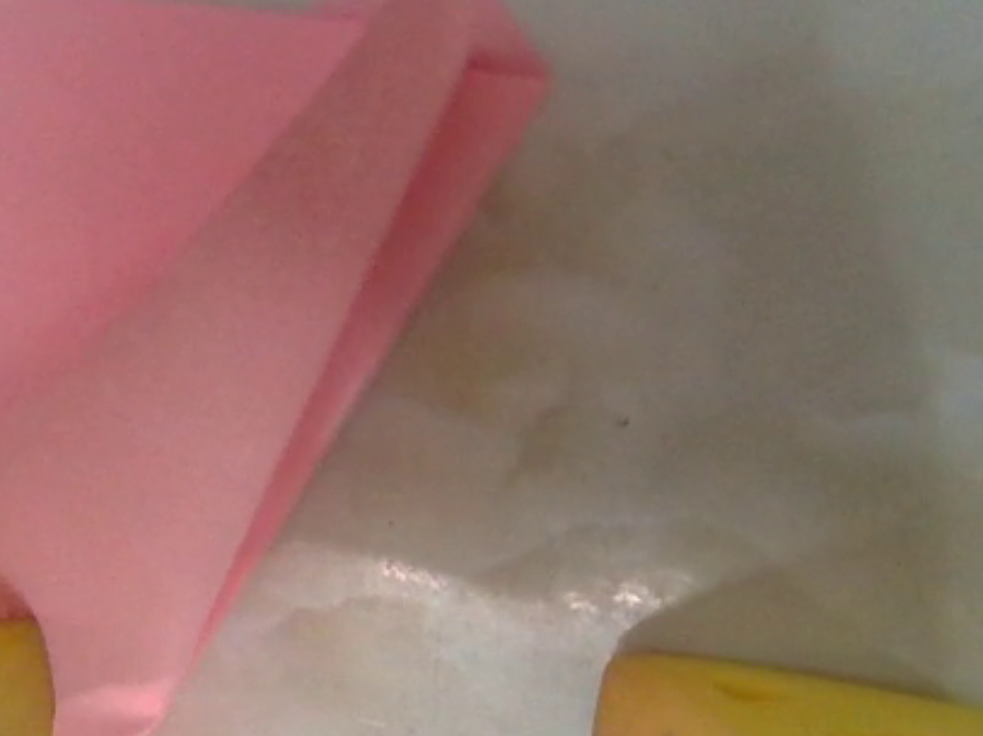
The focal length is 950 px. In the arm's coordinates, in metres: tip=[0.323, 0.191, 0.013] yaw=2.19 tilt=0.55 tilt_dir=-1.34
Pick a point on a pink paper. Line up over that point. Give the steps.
Pink paper: pixel (179, 215)
Going straight down, the gripper lands at: (408, 633)
Gap right in the picture ≈ -0.024 m
Gap up in the picture ≈ 0.043 m
Picture right, in the arm's axes = (cos(yaw), sin(yaw)) = (cos(2.19), sin(2.19)) = (-0.580, 0.814)
Picture up, in the arm's axes = (-sin(yaw), cos(yaw)) = (-0.814, -0.580)
Move = gap right × picture right + gap up × picture up = -0.024 × (-0.580, 0.814) + 0.043 × (-0.814, -0.580) = (-0.021, -0.044) m
New position = tip + move = (0.323, 0.191) + (-0.021, -0.044) = (0.302, 0.147) m
Length of the move = √((-0.021)² + (-0.044)²) = 0.049 m
Already lined up (within 0.02 m)? 0.049 ≥ 0.02, so no
